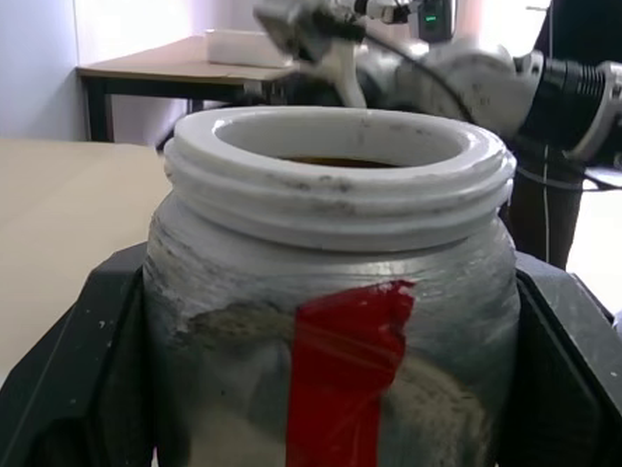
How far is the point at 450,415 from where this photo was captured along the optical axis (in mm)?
67

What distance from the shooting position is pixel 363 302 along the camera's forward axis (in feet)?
0.199

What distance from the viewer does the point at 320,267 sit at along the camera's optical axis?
6.1 cm

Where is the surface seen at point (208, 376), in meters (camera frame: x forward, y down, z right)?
(0.066, 0.017, -0.012)

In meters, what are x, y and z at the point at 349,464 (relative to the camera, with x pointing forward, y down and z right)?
(0.066, 0.027, 0.005)

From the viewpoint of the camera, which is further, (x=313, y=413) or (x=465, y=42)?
(x=465, y=42)

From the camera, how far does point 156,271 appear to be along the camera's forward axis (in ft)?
0.231

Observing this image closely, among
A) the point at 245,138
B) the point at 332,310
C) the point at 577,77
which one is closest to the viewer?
the point at 332,310

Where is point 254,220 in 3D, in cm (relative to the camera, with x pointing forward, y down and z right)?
(6.1, -0.1, -0.6)

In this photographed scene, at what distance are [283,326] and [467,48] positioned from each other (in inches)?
13.35

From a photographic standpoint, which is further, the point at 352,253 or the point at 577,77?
the point at 577,77

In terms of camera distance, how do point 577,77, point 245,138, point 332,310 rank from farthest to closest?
point 577,77 > point 245,138 > point 332,310

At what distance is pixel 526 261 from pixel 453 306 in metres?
0.024

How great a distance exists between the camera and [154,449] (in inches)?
3.19

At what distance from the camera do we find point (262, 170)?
0.061 meters

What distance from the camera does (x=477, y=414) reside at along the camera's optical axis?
6.9 cm

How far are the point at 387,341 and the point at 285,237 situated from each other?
0.052 ft

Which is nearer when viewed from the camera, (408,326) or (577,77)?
(408,326)

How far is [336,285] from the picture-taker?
0.061 m

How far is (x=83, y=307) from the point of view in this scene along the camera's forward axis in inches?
2.76
